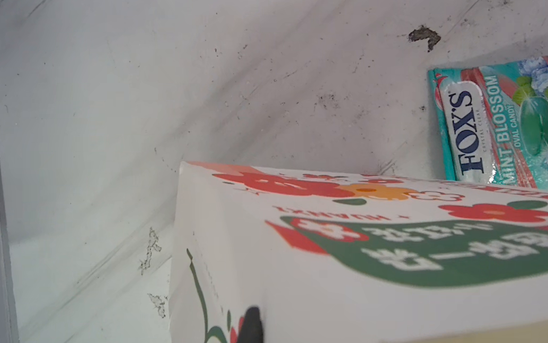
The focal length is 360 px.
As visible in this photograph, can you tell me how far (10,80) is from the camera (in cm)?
44.2

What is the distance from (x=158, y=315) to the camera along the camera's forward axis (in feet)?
1.345

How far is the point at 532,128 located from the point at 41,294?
1.770ft

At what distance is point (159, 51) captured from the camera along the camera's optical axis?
415 mm

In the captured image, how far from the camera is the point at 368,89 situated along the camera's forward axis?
383 millimetres

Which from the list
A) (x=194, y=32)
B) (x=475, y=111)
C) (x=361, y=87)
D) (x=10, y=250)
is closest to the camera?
(x=475, y=111)

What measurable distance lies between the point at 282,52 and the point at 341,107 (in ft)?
0.289

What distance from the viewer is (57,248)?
1.404 ft

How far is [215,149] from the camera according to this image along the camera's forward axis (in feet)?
1.326

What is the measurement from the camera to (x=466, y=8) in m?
0.370

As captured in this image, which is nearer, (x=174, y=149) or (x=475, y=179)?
(x=475, y=179)

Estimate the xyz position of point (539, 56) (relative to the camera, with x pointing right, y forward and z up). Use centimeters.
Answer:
(27.1, 36.1, 11.2)

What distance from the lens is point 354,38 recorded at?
0.385 m

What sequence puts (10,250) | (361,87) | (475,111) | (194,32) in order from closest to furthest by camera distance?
(475,111) < (361,87) < (194,32) < (10,250)

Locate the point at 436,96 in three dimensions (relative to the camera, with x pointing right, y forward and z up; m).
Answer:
(0.166, 0.363, 0.073)

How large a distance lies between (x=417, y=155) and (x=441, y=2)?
15.8 cm

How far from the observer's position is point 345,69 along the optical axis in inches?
15.21

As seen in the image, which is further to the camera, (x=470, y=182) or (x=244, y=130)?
(x=244, y=130)

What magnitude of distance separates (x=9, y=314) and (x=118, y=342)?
14.1 cm

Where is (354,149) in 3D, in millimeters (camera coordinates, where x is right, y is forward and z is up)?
(85, 384, 23)

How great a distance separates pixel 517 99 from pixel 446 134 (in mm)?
66

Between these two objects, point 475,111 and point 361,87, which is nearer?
point 475,111

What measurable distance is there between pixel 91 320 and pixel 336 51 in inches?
15.48
